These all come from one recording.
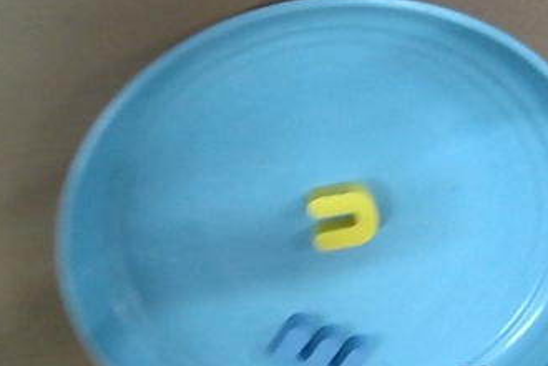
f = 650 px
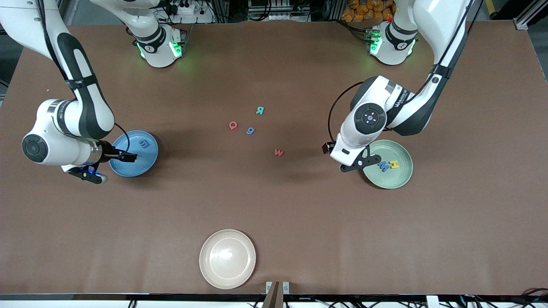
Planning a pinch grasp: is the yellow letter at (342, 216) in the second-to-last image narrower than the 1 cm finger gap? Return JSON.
{"result": false}
